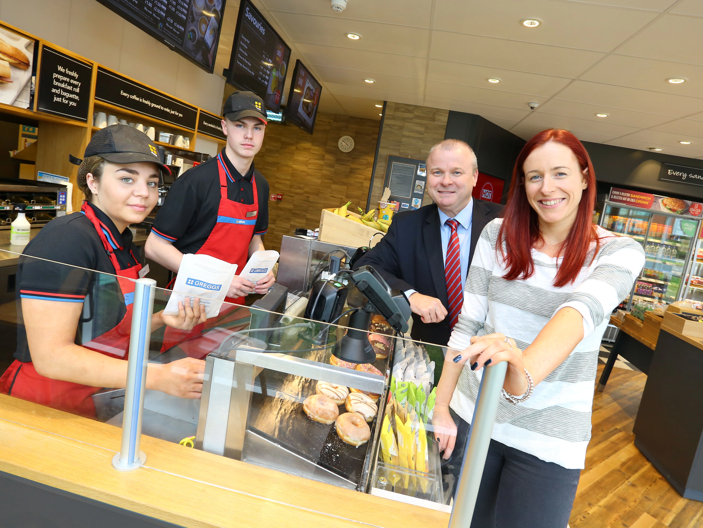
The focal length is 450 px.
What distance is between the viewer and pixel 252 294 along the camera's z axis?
3045 mm

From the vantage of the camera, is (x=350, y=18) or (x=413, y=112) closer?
(x=350, y=18)

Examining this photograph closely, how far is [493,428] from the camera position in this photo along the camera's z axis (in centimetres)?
111

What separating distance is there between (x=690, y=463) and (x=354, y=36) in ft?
13.5

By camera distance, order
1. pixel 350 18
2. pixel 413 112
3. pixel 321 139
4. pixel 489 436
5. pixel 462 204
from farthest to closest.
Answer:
pixel 321 139
pixel 413 112
pixel 350 18
pixel 462 204
pixel 489 436

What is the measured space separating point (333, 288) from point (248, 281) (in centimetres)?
58

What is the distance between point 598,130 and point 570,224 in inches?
225

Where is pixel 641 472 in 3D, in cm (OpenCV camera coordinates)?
(202, 145, 313)

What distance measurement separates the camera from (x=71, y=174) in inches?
148

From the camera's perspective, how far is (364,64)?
4854mm

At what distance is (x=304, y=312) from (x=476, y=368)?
0.85 m

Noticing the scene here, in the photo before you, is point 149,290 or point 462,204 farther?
point 462,204

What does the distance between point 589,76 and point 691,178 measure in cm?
401

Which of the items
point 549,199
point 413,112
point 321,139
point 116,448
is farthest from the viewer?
point 321,139

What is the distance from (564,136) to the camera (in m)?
1.13

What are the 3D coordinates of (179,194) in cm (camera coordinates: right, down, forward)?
(-75, -31, 200)

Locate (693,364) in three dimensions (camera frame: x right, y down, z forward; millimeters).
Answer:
(2384, 701, 3120)

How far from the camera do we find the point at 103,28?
381 centimetres

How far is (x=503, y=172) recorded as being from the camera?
701 centimetres

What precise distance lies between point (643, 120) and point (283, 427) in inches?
226

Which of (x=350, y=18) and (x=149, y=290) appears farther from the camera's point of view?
(x=350, y=18)

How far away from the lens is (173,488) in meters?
0.87

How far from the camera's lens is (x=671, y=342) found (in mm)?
3429
